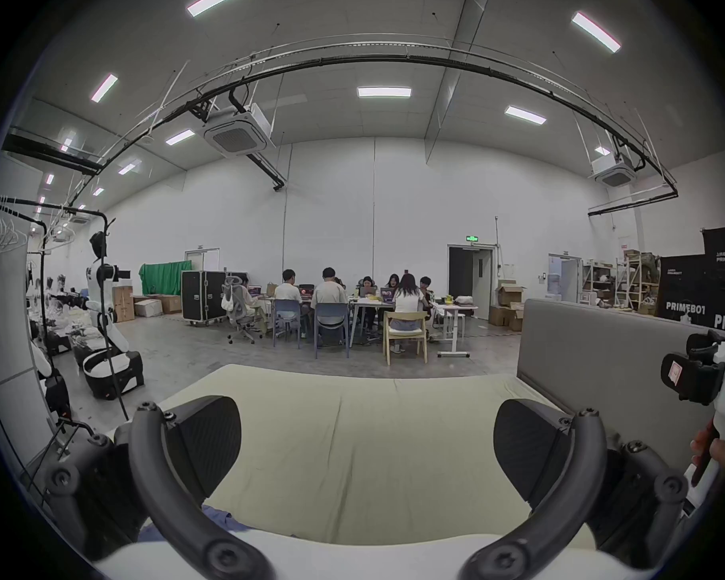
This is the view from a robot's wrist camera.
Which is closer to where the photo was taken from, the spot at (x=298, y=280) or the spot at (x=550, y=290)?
the spot at (x=550, y=290)
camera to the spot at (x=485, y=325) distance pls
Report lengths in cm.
approx. 550cm
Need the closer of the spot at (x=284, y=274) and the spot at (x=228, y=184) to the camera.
the spot at (x=284, y=274)
